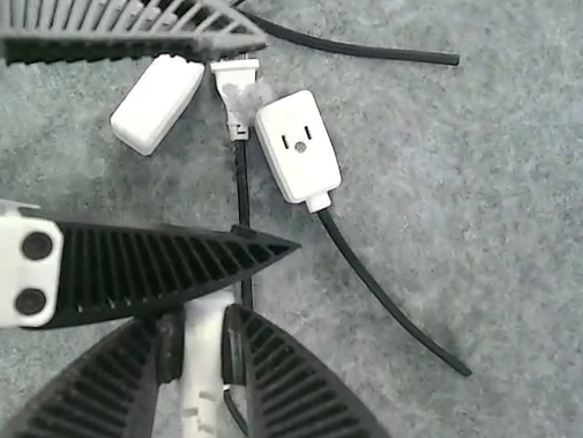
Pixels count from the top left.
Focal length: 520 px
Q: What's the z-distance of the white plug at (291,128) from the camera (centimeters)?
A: Around 25.3 centimeters.
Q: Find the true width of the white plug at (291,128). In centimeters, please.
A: Around 3.2 centimeters.
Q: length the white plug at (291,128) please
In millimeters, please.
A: Around 57 millimeters.
